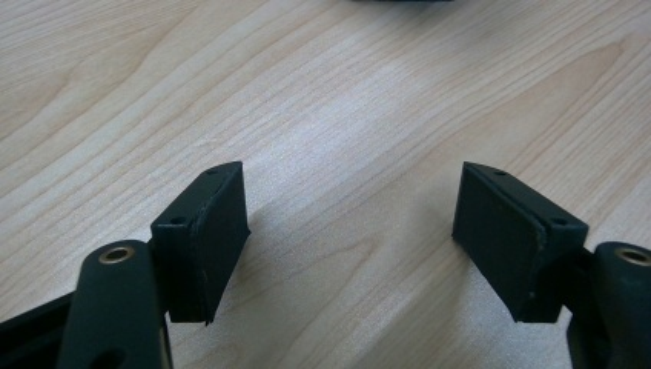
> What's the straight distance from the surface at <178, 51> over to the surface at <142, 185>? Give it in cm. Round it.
6
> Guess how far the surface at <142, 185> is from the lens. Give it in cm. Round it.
11
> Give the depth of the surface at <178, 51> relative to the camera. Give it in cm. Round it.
14
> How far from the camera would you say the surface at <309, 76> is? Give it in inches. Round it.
5
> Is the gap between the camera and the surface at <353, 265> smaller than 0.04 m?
no
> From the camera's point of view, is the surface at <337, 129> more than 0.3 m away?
no
